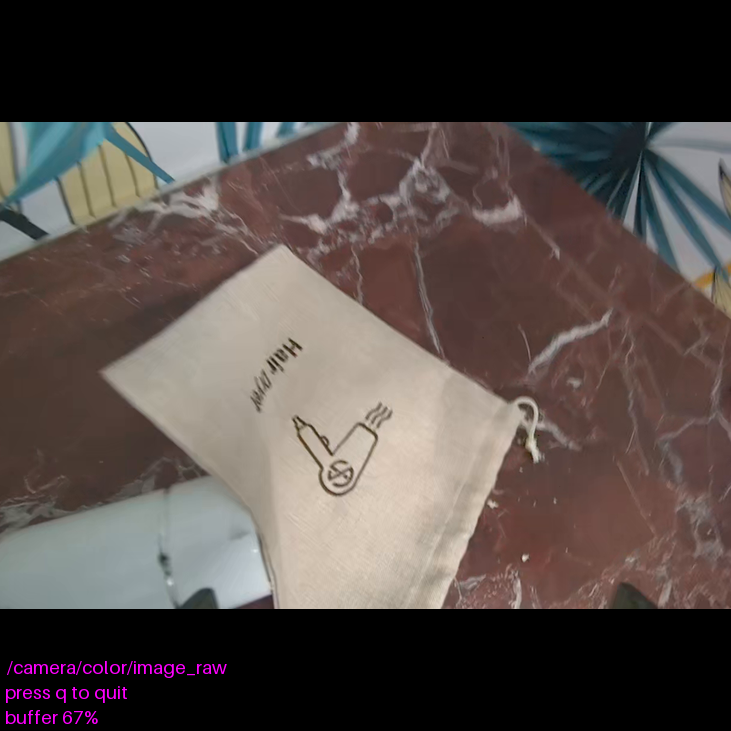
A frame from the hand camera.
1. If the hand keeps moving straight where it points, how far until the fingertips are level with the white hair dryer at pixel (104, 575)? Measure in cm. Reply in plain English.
Estimated 6 centimeters.
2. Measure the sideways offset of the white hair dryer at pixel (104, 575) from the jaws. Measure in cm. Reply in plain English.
14 centimeters to the left, approximately.
